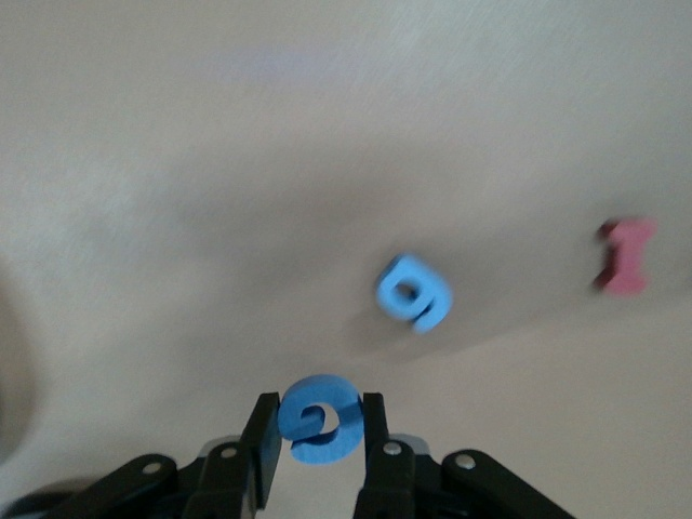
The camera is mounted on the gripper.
### Reading the image from left to right, which do you come to first, the red letter at column 627, row 255 or the round blue letter at column 320, row 421?
the round blue letter

### After swapping the positions of the round blue letter at column 320, row 421 and the red letter at column 627, row 255 in an editor, which side of the red letter at column 627, row 255 is the round blue letter at column 320, row 421 on, left or right?
right

